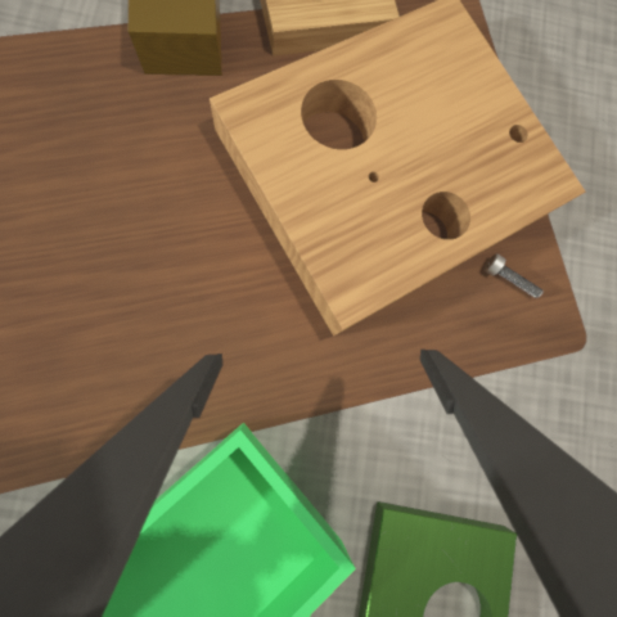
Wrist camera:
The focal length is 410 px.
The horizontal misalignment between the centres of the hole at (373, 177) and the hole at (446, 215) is 4.1 centimetres.
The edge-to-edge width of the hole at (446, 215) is 2.6 centimetres.
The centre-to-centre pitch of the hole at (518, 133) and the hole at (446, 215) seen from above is 6.4 centimetres.
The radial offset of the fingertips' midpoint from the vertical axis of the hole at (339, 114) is 12.6 centimetres.
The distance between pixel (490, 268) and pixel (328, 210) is 9.6 centimetres.
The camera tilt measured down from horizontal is 79 deg.
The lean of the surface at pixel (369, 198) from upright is 90 deg.
